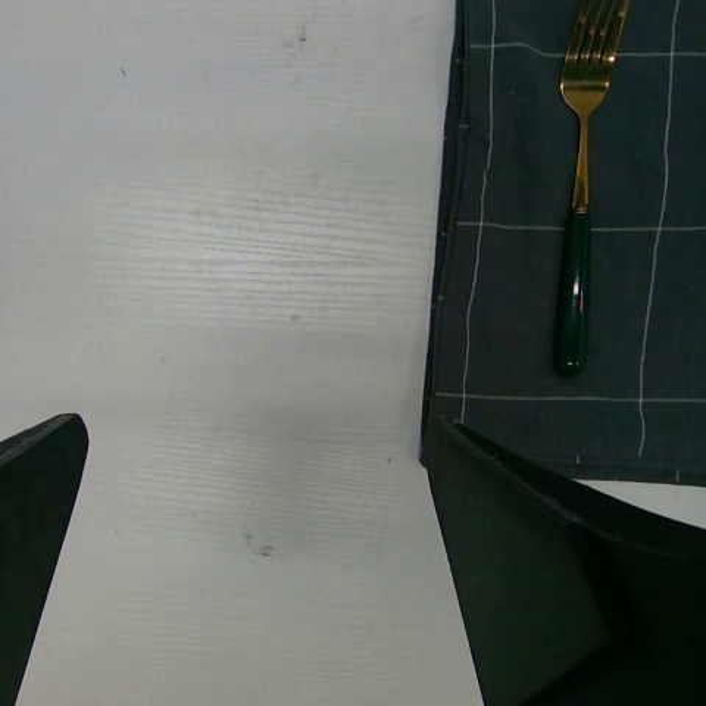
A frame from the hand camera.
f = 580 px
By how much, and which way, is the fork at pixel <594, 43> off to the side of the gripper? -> right by 16.3 centimetres
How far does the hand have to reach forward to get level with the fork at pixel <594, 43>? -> 22.1 centimetres
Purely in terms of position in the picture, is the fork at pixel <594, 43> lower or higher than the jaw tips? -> higher
